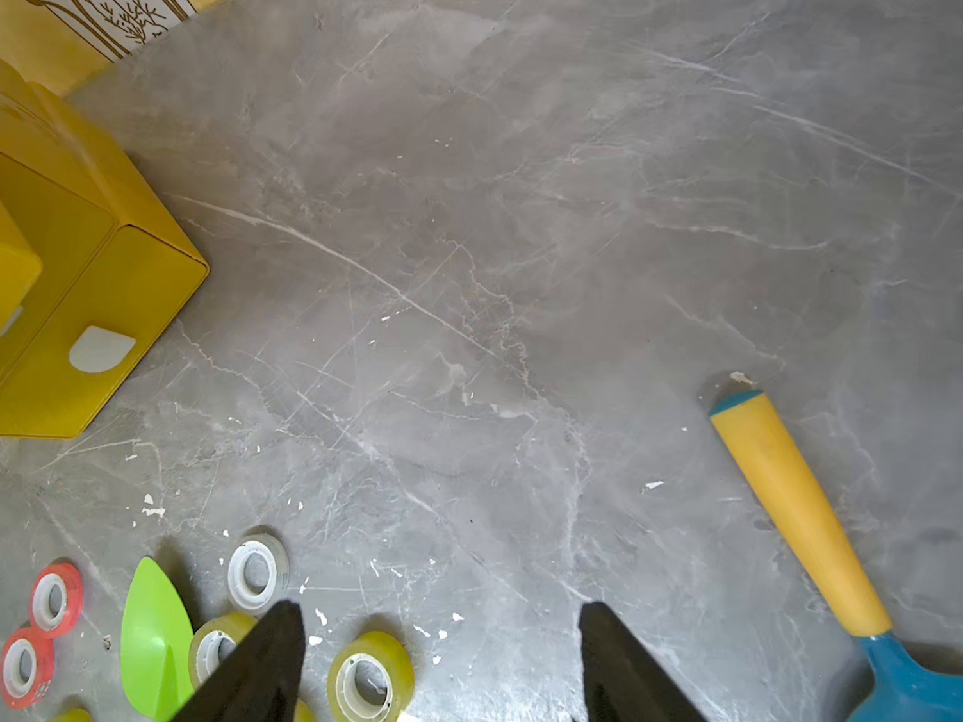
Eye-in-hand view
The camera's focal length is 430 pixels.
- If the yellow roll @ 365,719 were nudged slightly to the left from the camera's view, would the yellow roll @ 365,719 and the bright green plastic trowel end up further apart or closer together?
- closer together
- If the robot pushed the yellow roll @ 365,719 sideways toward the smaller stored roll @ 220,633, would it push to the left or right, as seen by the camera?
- left
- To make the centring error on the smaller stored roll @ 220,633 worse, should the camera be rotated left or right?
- right
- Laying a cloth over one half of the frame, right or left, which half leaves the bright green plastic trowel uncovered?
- right
